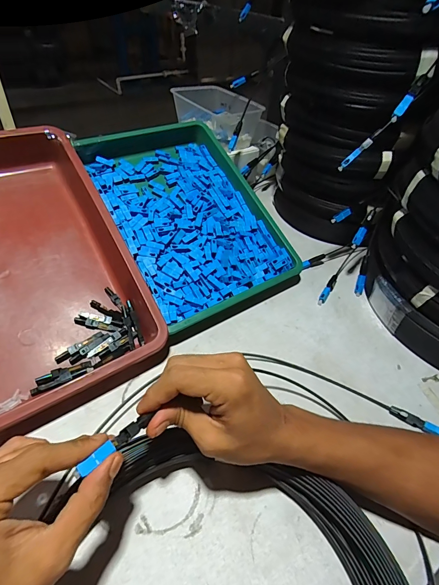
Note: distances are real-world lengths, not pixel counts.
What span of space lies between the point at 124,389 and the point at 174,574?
16.9 centimetres

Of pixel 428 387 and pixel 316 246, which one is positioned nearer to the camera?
pixel 428 387

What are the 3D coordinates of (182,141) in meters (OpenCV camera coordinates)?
(-0.064, -0.261, 0.567)

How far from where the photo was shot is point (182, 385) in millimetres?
237

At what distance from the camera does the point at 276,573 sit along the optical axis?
26.3cm

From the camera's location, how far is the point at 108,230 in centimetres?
41.4

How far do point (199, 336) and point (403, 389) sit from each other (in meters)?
0.247

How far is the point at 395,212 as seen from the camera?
412mm

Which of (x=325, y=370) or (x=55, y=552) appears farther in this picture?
(x=325, y=370)

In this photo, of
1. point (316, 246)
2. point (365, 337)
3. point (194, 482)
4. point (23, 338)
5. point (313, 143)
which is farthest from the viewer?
point (316, 246)

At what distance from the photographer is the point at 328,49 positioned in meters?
0.391

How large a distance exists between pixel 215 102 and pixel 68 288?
50.9 cm

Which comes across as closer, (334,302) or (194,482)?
(194,482)

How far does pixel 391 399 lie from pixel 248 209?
0.327 metres

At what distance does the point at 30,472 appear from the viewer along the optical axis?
0.195 m

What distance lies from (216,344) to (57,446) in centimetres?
23.2

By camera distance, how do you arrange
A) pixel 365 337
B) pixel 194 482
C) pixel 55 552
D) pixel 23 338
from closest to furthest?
pixel 55 552
pixel 194 482
pixel 23 338
pixel 365 337

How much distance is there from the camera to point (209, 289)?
45.3 cm

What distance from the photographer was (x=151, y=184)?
1.681 feet

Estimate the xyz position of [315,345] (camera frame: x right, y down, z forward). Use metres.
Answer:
(0.123, 0.067, 0.424)

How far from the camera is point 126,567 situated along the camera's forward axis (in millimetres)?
264

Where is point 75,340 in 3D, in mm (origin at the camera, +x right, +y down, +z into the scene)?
(-168, 55, 393)

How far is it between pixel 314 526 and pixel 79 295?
1.137 ft
